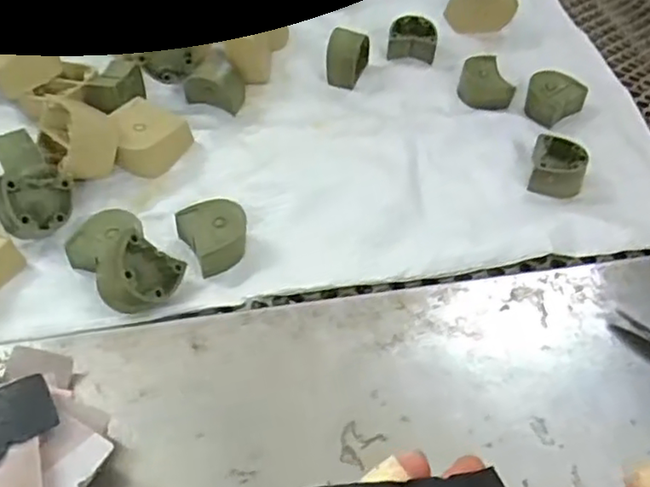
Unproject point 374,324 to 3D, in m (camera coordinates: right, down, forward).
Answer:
(0.030, 0.050, 0.392)

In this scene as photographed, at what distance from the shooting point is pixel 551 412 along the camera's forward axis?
359 millimetres

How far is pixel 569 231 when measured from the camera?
1.540 feet

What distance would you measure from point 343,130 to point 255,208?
106 mm

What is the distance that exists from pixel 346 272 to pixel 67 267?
186 millimetres

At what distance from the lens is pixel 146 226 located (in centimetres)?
45.3

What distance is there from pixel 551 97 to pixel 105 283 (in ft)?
1.277

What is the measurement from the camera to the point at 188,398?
0.351m

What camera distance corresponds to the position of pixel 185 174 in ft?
1.604

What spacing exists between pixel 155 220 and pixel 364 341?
0.179 metres

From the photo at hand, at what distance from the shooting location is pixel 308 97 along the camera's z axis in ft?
1.861

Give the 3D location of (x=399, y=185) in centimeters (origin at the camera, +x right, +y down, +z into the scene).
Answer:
(5.6, -4.4, 48.4)

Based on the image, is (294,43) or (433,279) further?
(294,43)

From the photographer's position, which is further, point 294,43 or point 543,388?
point 294,43

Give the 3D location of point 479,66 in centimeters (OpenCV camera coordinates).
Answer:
(13.4, -15.4, 56.0)

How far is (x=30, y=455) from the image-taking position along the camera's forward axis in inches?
11.53

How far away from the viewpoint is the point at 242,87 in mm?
542

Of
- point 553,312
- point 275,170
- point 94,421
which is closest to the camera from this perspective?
point 94,421

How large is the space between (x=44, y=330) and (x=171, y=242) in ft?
0.337

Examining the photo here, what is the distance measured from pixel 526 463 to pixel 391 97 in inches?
12.91

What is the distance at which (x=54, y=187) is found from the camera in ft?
1.418

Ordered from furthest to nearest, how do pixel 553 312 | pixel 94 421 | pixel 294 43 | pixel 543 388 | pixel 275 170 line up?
1. pixel 294 43
2. pixel 275 170
3. pixel 553 312
4. pixel 543 388
5. pixel 94 421

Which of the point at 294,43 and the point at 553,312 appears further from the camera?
the point at 294,43
